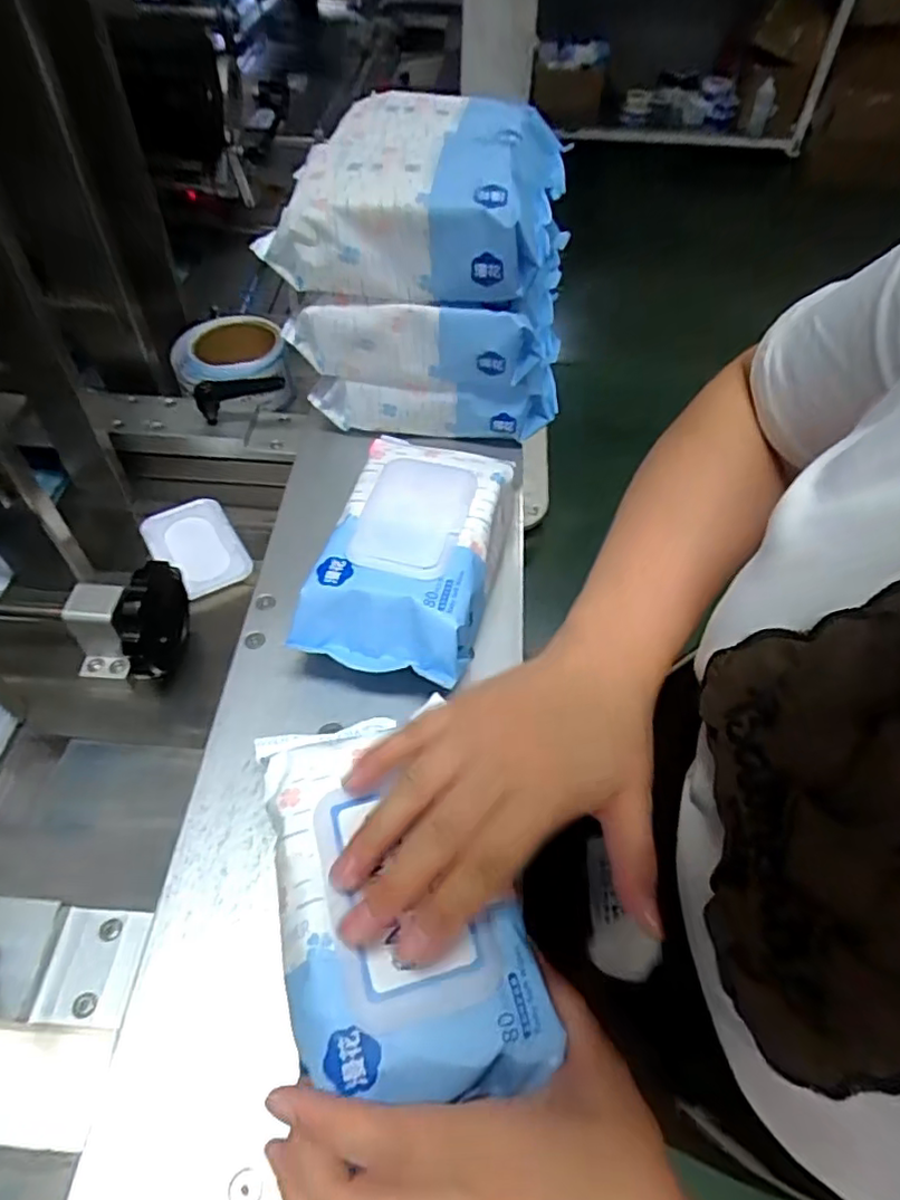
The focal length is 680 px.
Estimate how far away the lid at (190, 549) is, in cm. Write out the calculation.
Opposite edges: (174, 507), (216, 593)
True size ≈ 7.5 cm
Size in the image = √((216 − 174)² + (593 − 507)²) = 96 px
Depth = focal length × true size / size in the image = 680 × 7.5 / 96 = 53.1 cm
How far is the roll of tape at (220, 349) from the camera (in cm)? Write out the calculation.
Opposite edges: (170, 363), (283, 340)
True size ≈ 10.8 cm
Size in the image = √((283 − 170)² + (363 − 340)²) = 115 px
Depth = focal length × true size / size in the image = 680 × 10.8 / 115 = 63.9 cm
